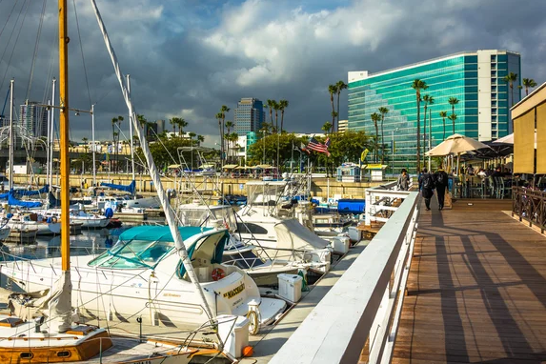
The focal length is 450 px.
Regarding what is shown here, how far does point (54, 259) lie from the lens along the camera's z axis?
15562mm

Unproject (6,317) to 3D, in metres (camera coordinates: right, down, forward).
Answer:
(-6.43, 3.28, 10.88)

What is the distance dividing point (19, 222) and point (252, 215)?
25075mm

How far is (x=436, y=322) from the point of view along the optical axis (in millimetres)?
4564

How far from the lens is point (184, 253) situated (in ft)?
33.9

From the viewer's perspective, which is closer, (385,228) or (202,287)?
(385,228)

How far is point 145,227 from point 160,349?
5308 millimetres

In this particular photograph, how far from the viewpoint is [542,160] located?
37.3 ft

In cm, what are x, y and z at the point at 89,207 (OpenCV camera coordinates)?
(-1948, 268, 4770)

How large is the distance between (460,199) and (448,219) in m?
7.73

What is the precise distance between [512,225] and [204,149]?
1777cm

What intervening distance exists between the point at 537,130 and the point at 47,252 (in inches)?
1140

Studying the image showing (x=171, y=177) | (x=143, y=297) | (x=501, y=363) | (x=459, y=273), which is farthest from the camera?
(x=171, y=177)

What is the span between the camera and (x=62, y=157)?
10.4m

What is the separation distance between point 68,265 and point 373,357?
948 cm

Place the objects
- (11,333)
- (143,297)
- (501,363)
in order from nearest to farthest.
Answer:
(501,363)
(11,333)
(143,297)

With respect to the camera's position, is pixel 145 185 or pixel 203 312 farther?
pixel 145 185

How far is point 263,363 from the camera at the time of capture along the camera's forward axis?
881cm

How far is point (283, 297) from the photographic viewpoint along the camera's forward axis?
43.4ft

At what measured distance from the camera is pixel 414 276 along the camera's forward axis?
22.1 feet

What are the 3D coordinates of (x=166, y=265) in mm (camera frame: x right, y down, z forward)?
(-2775, 2169, 11707)

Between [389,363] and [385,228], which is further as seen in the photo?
[385,228]

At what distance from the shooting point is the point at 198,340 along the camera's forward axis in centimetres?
965
